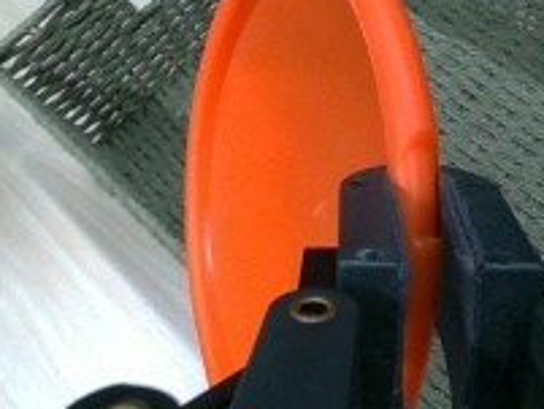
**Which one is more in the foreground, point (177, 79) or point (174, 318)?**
point (174, 318)

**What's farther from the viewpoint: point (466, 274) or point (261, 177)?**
point (261, 177)

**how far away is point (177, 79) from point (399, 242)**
about 39.6 centimetres

